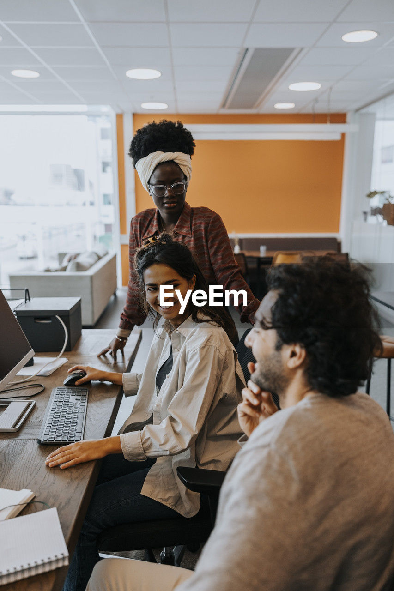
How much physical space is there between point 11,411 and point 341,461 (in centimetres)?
117

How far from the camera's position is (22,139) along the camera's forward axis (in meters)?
7.21

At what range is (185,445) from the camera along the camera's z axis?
4.11 ft

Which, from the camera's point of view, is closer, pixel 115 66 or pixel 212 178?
pixel 115 66

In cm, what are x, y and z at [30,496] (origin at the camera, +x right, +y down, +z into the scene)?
(-38, 46, 104)

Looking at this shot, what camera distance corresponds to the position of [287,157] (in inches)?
276

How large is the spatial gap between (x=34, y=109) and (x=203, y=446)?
661cm

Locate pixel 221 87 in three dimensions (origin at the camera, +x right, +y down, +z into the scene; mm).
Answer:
(280, -2388, 5184)

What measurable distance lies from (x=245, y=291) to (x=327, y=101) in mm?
5058

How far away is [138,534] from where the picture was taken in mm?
1263

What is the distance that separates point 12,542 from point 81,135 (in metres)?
7.23

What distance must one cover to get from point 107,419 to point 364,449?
96 centimetres

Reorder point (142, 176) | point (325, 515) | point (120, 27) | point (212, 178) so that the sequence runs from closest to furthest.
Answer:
1. point (325, 515)
2. point (142, 176)
3. point (120, 27)
4. point (212, 178)

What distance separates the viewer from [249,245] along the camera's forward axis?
279 inches

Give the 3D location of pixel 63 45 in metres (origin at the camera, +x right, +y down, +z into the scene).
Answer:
(-1.12, -2.10, 3.80)

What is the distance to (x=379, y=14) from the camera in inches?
124

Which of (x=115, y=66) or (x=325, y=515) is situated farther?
(x=115, y=66)

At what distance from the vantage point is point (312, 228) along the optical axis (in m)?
7.25

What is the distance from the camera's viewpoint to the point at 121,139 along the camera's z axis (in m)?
6.90

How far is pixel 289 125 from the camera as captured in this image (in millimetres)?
5105

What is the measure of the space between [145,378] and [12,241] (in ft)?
22.4

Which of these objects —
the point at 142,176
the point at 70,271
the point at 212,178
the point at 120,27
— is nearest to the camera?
the point at 142,176

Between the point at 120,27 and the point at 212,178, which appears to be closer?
the point at 120,27
